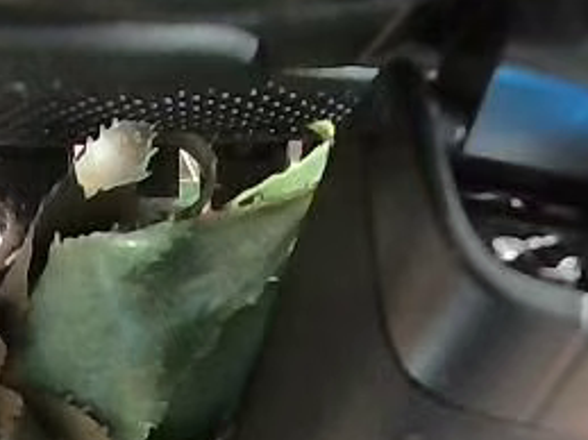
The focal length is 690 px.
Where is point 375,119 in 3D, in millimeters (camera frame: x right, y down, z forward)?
(7, -9, 66)

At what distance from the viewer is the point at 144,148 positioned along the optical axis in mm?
84

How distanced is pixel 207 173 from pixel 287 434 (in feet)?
0.11

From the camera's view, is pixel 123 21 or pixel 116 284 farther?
pixel 116 284

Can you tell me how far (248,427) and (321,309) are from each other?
21 millimetres

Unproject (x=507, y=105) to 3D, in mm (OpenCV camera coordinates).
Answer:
(17, -9, 63)

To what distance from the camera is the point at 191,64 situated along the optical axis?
0.07m

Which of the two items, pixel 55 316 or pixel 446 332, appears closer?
pixel 446 332

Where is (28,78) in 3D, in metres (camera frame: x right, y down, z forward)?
(-0.024, -0.013, 0.063)

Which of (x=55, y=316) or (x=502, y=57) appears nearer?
(x=502, y=57)

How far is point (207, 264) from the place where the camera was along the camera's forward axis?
8.1 cm

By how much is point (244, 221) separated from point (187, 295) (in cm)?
1.1

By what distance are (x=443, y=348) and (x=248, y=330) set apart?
0.03m

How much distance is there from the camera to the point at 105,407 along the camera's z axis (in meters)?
0.08

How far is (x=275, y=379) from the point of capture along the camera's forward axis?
0.07m

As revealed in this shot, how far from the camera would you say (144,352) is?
0.268ft

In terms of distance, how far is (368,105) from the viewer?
0.224 feet

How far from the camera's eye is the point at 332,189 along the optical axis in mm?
69

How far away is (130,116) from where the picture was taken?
77 mm

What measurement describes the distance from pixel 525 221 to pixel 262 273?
30 millimetres

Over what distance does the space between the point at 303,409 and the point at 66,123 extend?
4.1 cm
